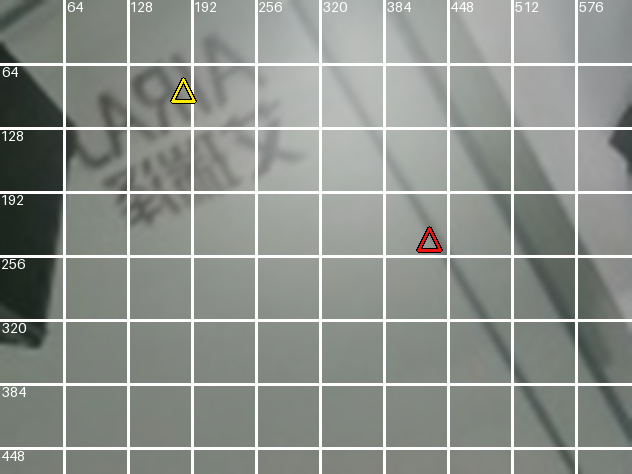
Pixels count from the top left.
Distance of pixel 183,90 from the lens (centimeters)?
Measured from the camera, pixel 183,90 is 11.3 centimeters away.
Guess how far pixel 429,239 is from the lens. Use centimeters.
Along the camera's viewing axis, pixel 429,239 is 10.5 centimeters out.
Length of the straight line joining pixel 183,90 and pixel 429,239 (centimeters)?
The distance from pixel 183,90 to pixel 429,239 is 3.2 centimeters.
